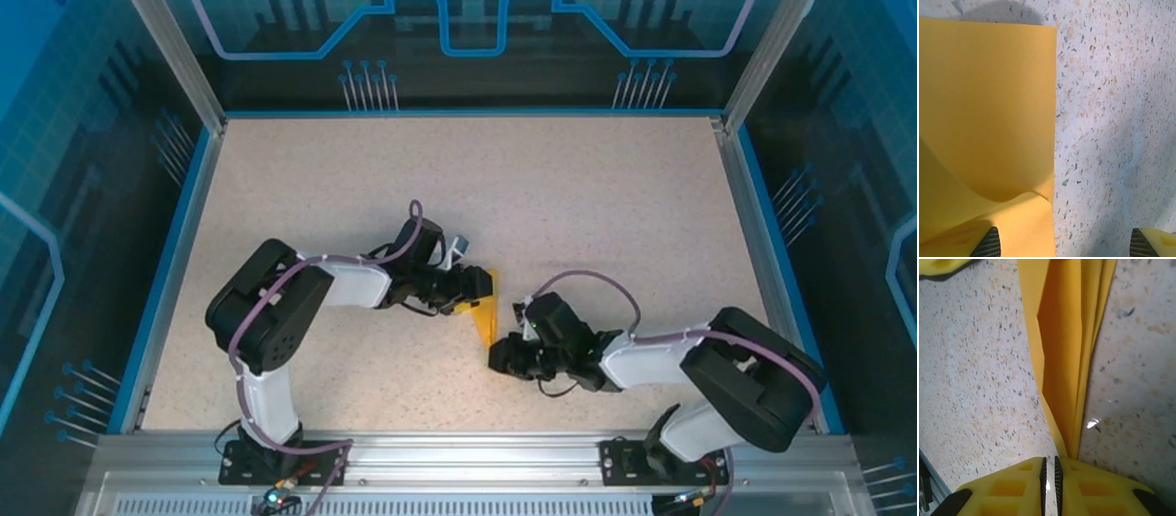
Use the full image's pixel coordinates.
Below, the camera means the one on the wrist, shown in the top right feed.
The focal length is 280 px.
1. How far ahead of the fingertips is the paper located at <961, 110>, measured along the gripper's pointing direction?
The paper located at <961, 110>: 0.5 cm.
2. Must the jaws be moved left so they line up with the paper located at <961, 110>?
yes
